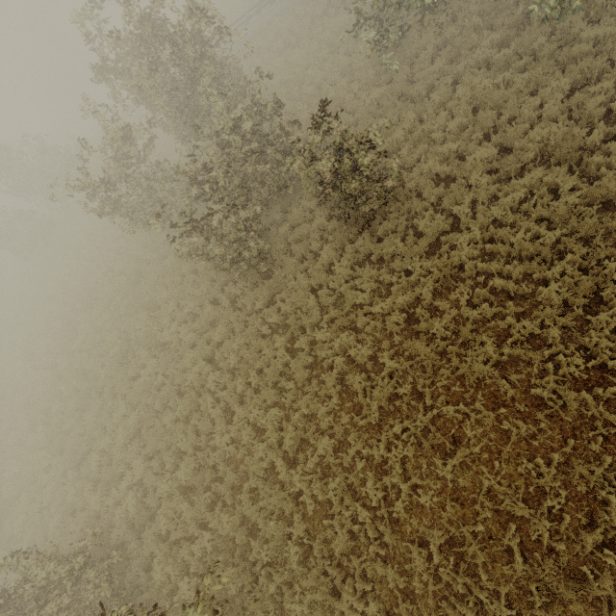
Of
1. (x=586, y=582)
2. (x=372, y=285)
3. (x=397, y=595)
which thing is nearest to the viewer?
(x=586, y=582)

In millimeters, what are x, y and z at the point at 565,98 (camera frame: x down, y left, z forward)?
(-5953, -7321, 8758)

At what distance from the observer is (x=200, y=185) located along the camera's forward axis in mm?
10266

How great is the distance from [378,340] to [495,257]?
12.4ft

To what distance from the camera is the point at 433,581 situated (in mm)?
6125

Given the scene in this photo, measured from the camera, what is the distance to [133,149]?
1264cm

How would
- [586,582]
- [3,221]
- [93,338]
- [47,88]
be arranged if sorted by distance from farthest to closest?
[47,88], [3,221], [93,338], [586,582]

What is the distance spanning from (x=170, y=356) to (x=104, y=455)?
4.71m

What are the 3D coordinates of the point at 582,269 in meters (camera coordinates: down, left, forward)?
(-0.90, -6.37, 7.14)

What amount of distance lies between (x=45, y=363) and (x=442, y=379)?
787 inches

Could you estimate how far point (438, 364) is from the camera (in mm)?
7781

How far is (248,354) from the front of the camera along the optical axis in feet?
33.8

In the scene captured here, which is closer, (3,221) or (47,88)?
(3,221)

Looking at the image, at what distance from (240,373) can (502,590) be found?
8342mm

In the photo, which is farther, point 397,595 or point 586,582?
point 397,595

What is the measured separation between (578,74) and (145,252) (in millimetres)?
19125

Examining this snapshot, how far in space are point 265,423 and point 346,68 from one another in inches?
633

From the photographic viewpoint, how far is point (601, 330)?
6.35 meters

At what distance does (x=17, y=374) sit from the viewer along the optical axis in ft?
60.8

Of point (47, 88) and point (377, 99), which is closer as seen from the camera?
point (377, 99)

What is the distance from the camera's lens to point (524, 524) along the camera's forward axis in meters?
5.86

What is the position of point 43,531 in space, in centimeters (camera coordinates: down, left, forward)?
(854, 1008, 1175)

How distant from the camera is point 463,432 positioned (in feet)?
22.7
